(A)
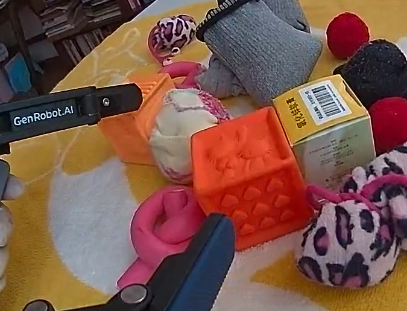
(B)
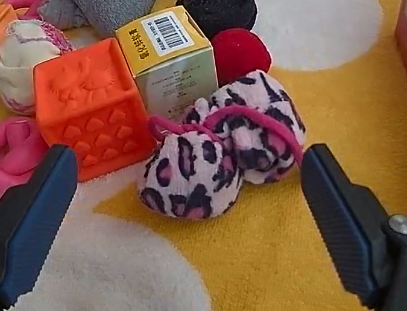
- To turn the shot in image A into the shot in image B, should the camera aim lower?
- yes
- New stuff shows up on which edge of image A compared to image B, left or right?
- left
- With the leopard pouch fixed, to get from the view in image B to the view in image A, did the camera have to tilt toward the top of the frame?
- yes
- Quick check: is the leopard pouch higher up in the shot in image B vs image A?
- yes
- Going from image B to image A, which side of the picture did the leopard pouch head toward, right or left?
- right
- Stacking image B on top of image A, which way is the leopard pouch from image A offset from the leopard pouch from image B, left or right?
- right
